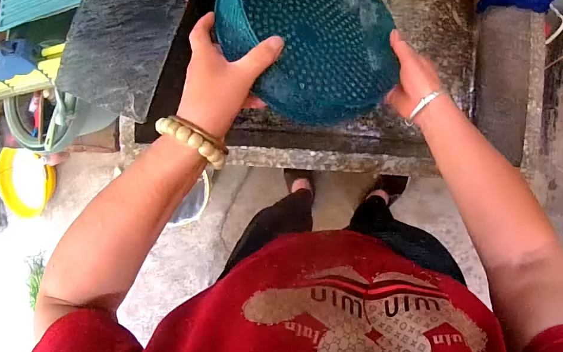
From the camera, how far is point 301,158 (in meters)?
0.486

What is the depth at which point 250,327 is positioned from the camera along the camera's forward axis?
0.218 meters

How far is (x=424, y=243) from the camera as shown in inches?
47.53

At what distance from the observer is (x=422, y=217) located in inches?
46.91

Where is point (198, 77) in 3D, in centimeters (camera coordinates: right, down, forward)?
(-7.4, -8.5, 30.5)

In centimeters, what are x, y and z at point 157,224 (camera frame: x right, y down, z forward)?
(-11.3, 4.2, 31.3)

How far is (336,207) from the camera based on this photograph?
4.055 ft

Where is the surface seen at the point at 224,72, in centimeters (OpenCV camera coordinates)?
(-5.1, -8.9, 30.5)

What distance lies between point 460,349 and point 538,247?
0.602 ft

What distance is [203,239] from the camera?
132.7 cm

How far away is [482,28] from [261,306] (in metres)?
0.635

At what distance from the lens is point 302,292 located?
0.831 ft

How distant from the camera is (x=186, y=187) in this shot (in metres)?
0.317

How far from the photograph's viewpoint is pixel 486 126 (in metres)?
0.583
